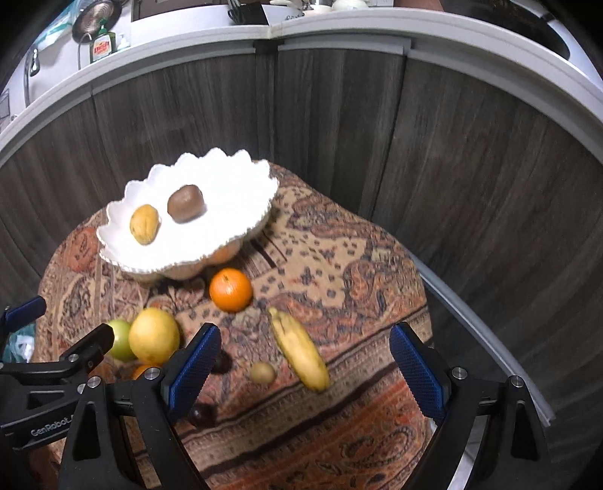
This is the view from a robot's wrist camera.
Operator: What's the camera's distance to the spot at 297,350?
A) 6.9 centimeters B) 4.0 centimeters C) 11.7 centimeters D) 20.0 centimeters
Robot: D
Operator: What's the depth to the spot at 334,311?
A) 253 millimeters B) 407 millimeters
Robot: A
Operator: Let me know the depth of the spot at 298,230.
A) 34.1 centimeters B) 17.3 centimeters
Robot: A
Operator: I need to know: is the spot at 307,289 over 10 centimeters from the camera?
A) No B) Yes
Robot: B
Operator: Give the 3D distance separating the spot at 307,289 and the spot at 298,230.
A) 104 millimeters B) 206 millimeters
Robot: A
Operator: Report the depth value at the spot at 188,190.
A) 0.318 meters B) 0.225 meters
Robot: A
